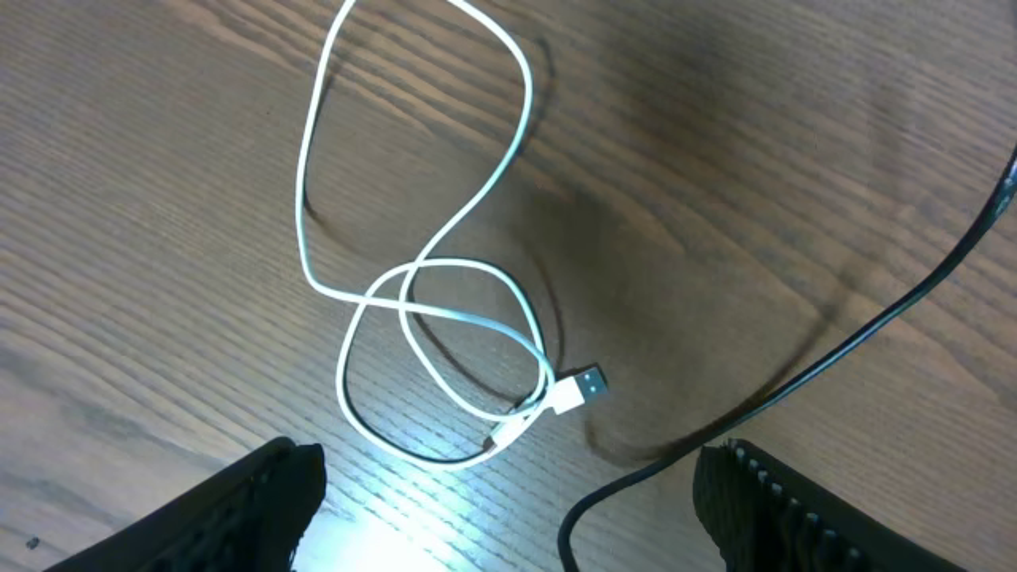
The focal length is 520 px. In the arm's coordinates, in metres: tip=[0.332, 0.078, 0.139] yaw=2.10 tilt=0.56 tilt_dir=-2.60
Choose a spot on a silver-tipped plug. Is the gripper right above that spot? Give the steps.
Silver-tipped plug: at (580, 383)
Going straight down, the gripper lands at: (510, 392)
Gap right in the picture: about 0.033 m
Gap up in the picture: about 0.005 m
Picture right, in the arm's axes = (cos(yaw), sin(yaw)) = (cos(2.10), sin(2.10)) = (-0.505, 0.863)
Picture up, in the arm's axes = (-sin(yaw), cos(yaw)) = (-0.863, -0.505)
Move = gap right * picture right + gap up * picture up = 0.033 * (-0.505, 0.863) + 0.005 * (-0.863, -0.505) = (-0.021, 0.026) m
Goal = tip + move = (0.332, 0.078) + (-0.021, 0.026) = (0.311, 0.104) m
Length of the move = sqrt((-0.021)^2 + 0.026^2) = 0.033 m
Lined up (within 0.02 m)? 0.033 >= 0.02, so no
